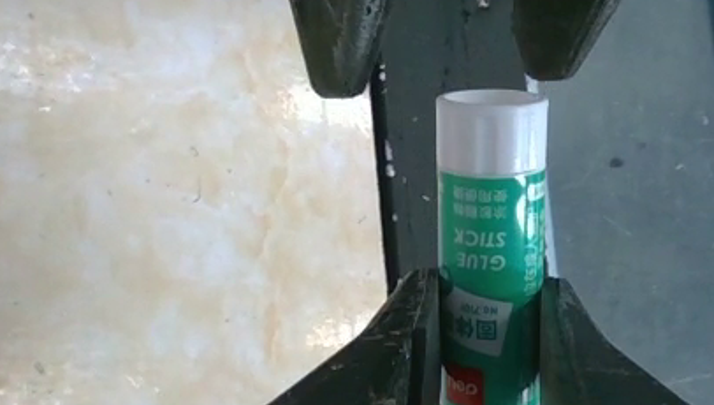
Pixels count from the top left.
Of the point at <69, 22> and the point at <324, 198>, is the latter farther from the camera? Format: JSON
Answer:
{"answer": true}
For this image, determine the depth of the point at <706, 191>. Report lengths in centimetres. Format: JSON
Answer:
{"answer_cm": 59.8}
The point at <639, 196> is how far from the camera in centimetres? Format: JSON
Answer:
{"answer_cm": 52.1}
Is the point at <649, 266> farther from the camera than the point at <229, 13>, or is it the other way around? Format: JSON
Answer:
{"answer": "point at <649, 266>"}
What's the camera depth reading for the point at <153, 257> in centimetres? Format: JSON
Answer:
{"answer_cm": 28.6}
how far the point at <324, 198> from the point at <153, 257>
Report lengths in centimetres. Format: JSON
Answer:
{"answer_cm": 8.2}
